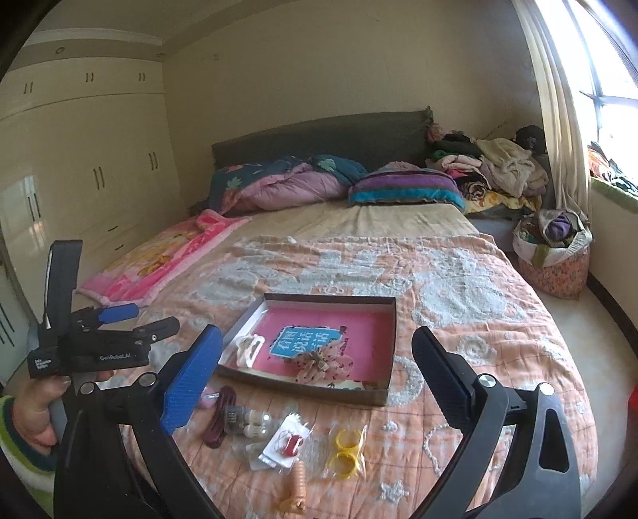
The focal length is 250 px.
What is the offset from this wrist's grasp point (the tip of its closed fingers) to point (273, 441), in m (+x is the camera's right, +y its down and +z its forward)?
(-0.056, 0.188, 0.113)

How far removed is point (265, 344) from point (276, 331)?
0.042 meters

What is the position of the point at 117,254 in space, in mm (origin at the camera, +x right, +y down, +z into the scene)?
(-2001, -75, 1844)

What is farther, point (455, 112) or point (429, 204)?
point (455, 112)

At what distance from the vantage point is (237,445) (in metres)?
0.260

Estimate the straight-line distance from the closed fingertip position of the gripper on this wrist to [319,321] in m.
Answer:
0.371

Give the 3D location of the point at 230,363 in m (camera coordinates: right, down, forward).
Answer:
(-0.161, 0.190, 0.406)

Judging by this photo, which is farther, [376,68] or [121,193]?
[121,193]

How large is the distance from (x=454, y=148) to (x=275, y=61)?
6.270ft

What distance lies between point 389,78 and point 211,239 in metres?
2.051

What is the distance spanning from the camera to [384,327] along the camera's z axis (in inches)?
17.37

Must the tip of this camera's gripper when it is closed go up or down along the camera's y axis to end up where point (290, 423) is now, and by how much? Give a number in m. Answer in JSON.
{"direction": "down", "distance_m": 0.179}

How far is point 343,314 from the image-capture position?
0.498 meters

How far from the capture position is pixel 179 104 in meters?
2.184

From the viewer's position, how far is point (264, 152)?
215.0cm

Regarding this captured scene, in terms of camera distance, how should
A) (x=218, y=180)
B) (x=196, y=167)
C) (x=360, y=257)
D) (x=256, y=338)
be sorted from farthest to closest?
(x=196, y=167), (x=218, y=180), (x=360, y=257), (x=256, y=338)

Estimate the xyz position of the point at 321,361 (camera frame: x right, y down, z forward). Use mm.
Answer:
(6, 152, 352)

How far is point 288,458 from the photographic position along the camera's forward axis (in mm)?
229

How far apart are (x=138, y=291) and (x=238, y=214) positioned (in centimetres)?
90.4

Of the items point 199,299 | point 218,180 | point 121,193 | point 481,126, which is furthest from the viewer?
point 121,193

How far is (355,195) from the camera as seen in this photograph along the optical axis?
1.266 metres

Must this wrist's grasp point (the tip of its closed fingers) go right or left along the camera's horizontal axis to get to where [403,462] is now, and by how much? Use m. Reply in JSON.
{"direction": "right", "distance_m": 0.104}

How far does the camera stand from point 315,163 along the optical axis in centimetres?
143.0

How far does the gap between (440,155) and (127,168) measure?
9.641 feet

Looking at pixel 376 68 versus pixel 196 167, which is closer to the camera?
pixel 376 68

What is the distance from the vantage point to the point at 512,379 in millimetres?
259

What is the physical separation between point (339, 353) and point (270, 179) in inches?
49.45
